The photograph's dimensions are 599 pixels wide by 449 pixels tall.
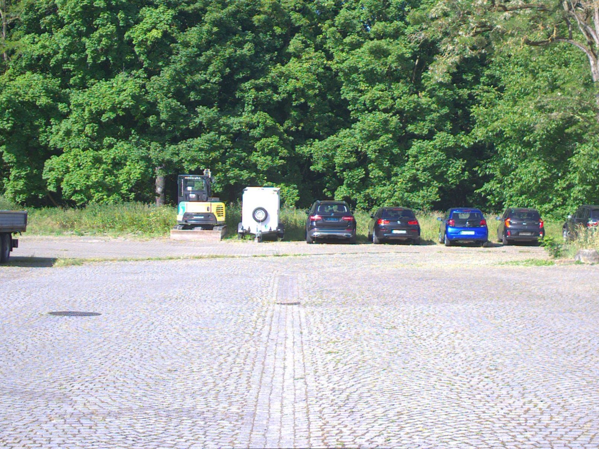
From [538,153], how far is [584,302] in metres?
39.4

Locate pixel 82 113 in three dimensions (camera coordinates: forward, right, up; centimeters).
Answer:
(6161, -1041, 529)

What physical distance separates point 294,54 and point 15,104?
13.7m

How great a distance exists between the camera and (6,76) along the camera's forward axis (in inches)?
2597

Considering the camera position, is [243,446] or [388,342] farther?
[388,342]

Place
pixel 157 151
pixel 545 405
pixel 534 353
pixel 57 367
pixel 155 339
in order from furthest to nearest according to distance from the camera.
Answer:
pixel 157 151, pixel 155 339, pixel 534 353, pixel 57 367, pixel 545 405

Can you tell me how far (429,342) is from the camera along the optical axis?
574 inches

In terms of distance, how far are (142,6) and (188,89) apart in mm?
4841

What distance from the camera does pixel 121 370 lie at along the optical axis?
468 inches

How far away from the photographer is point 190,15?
63.9 meters

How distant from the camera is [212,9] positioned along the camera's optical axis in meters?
61.3

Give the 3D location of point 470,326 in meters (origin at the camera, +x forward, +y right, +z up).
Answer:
(16.52, 2.20, -1.30)

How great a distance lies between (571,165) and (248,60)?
1587 centimetres

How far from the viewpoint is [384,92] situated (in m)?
61.0

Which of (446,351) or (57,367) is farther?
(446,351)

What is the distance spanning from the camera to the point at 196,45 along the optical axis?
6050cm

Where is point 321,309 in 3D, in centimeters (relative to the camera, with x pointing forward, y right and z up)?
(2047, 35, -134)

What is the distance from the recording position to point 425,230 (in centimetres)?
4822

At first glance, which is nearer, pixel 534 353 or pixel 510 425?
pixel 510 425

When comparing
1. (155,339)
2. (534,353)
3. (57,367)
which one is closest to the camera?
(57,367)

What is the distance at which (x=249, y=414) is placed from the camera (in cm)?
960

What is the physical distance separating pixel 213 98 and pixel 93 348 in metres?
48.8

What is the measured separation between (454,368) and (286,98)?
162ft
